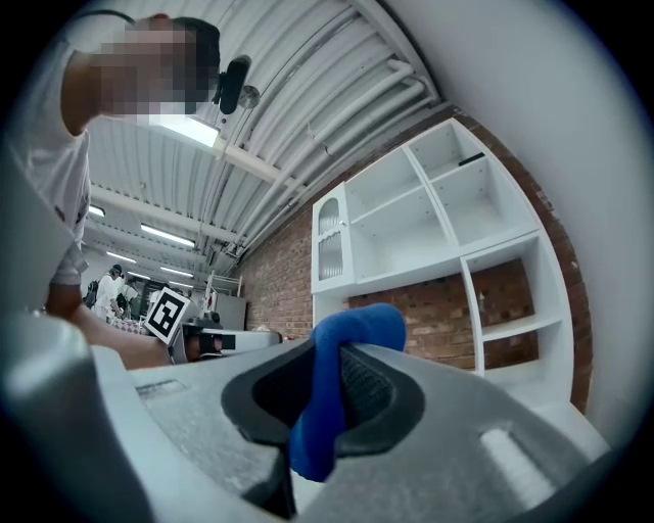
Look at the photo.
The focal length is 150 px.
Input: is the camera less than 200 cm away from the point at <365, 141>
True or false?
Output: true
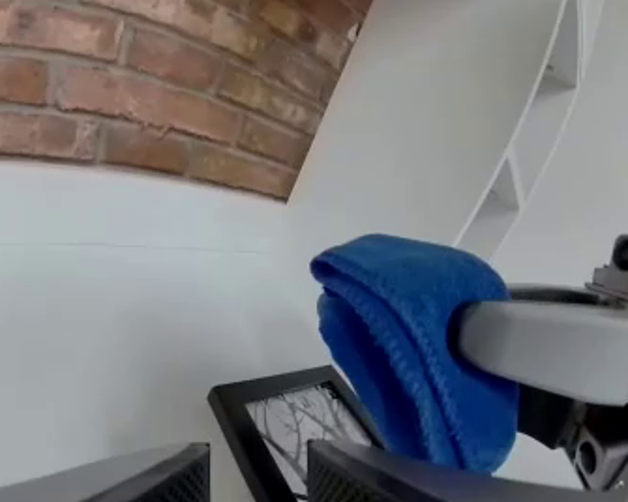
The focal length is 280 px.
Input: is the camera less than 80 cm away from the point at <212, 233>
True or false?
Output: true
